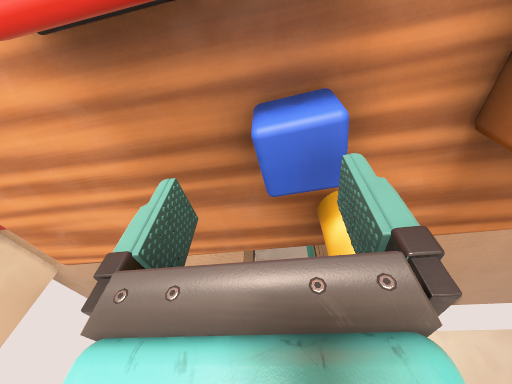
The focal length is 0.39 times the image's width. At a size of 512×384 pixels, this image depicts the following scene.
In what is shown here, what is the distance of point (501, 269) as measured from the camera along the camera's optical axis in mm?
1867

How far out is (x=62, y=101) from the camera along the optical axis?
167 millimetres

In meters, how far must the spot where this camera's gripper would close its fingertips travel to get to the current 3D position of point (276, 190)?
0.030

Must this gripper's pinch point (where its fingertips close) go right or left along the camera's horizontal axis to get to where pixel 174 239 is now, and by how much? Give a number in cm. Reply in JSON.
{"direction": "left", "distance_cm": 4.7}

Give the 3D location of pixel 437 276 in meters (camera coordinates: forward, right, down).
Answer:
(0.061, 0.052, 0.024)

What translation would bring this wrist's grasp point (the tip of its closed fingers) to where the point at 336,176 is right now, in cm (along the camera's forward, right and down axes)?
(1.7, 5.4, -1.0)

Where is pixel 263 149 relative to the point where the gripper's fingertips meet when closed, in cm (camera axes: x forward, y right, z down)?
(0.4, 0.2, -2.7)

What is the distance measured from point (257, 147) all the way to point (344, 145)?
5.5cm

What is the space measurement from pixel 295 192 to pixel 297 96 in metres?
0.070

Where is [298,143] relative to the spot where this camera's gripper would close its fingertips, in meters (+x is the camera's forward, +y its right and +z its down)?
(0.000, 0.024, -0.030)

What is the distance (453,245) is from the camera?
5.385 feet

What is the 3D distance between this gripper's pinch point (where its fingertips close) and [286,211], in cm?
12.3

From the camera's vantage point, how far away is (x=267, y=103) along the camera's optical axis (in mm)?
155

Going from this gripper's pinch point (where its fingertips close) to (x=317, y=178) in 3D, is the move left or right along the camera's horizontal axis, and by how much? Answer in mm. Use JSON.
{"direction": "right", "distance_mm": 41}

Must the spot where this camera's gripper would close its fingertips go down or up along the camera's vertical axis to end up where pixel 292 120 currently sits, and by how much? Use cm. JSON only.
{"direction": "up", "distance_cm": 4.2}

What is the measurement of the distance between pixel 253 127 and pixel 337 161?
0.060 metres

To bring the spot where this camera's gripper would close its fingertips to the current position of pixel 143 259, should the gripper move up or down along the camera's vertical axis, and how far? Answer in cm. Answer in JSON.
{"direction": "down", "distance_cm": 3.0}

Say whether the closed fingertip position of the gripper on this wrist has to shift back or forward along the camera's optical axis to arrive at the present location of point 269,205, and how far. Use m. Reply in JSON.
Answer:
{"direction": "forward", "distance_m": 0.110}

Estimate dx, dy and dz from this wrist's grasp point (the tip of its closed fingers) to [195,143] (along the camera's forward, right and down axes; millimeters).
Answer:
(58, -57, -43)

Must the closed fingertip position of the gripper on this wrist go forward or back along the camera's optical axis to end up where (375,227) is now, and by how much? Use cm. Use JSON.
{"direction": "back", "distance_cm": 5.2}
